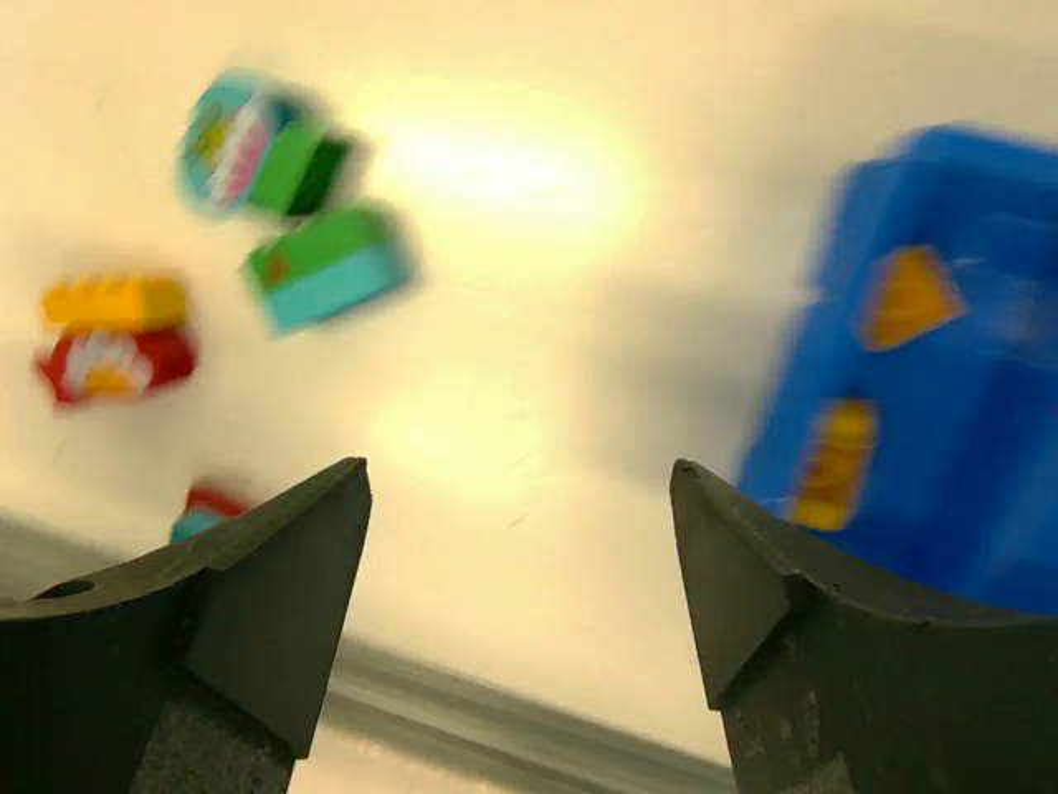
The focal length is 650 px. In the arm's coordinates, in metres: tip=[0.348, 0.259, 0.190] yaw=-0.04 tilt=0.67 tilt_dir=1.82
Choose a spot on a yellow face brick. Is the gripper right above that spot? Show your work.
Yellow face brick: pixel (116, 301)
Going straight down, the gripper lands at: (612, 351)
Offset right in the image ~ -0.246 m
Offset up in the image ~ 0.021 m
Image right, in the arm's axes = (cos(yaw), sin(yaw)) = (cos(-0.04), sin(-0.04)) = (0.999, -0.040)
Image up, in the arm's axes = (-sin(yaw), cos(yaw)) = (0.040, 0.999)
Move = offset right * image right + offset up * image up = -0.246 * (0.999, -0.040) + 0.021 * (0.040, 0.999) = (-0.245, 0.031) m
Goal = tip + move = (0.348, 0.259) + (-0.245, 0.031) = (0.103, 0.290) m
Length of the move = sqrt((-0.245)**2 + 0.031**2) = 0.247 m
Lined up (within 0.02 m)? 0.247 >= 0.02, so no
